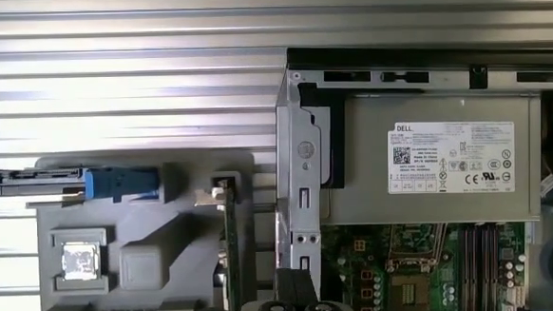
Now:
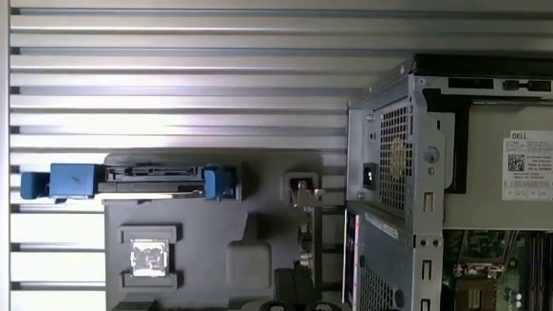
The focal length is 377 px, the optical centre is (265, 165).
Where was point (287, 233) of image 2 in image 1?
[215, 232]
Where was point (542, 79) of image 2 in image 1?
[419, 70]
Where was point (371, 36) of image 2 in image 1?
[298, 33]
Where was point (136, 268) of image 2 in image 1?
[67, 271]
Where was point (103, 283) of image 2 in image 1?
[36, 288]
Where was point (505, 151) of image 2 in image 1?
[390, 144]
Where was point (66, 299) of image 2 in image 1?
[1, 304]
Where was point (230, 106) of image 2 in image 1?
[159, 106]
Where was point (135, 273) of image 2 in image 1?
[67, 276]
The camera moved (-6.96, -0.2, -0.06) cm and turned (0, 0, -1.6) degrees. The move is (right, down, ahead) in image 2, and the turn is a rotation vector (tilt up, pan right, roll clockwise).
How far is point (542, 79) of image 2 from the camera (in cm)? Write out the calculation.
Same point in image 1: (419, 70)
Lens distortion: small
Without the rotation = (419, 70) rotated by (0, 0, 1.6) degrees = (422, 74)
Parallax in x = 422 − 542 = -120 px
Pixels from centre = 422 − 265 = 157 px
Depth = (focal length × move right − pixels from centre × move ahead) / parallax = (377 × (-6.96) − 157 × (-0.06)) / (-120) = (-2623.92 − (-9.42)) / (-120) = -2614.5 / (-120) = 21.8 cm
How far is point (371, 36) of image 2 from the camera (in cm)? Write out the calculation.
Same point in image 1: (298, 33)
Lens distortion: small
Without the rotation = (298, 33) rotated by (0, 0, 1.6) degrees = (302, 34)
Parallax in x = 302 − 371 = -69 px
Pixels from centre = 302 − 265 = 37 px
Depth = (focal length × move right − pixels from centre × move ahead) / parallax = (377 × (-6.96) − 37 × (-0.06)) / (-69) = (-2623.92 − (-2.22)) / (-69) = -2621.7 / (-69) = 38.0 cm
